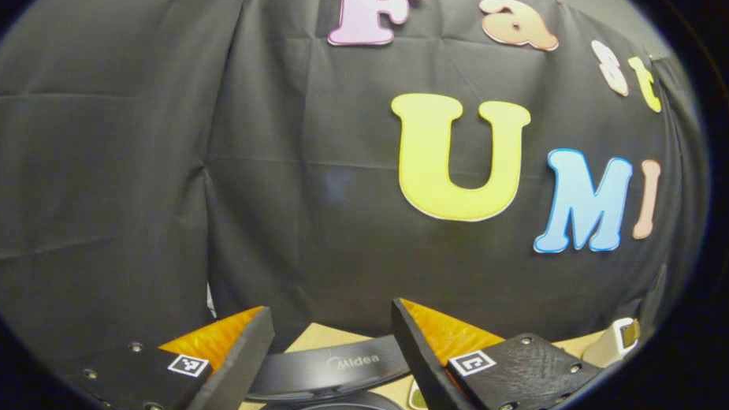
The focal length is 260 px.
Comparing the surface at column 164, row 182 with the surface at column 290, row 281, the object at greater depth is the surface at column 290, row 281.
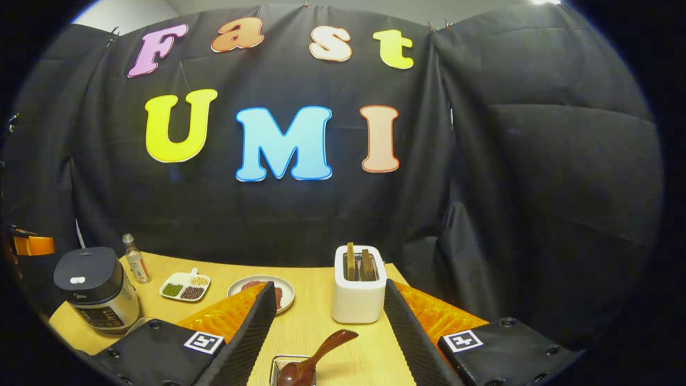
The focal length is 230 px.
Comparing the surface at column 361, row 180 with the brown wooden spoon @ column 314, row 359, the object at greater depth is the surface at column 361, row 180.
